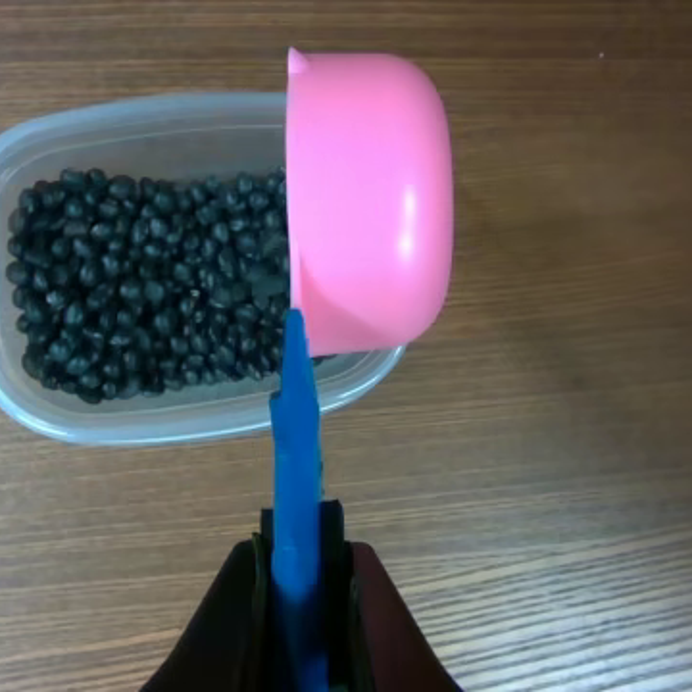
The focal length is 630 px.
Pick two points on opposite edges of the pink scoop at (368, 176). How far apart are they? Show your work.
Real size ~ 6.9 cm
Endpoints: (364, 53), (375, 349)
Size in pixels = sqrt((375 - 364)**2 + (349 - 53)**2) = 296 px
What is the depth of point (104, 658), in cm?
28.5
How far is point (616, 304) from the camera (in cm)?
32.5
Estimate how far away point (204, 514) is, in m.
0.292
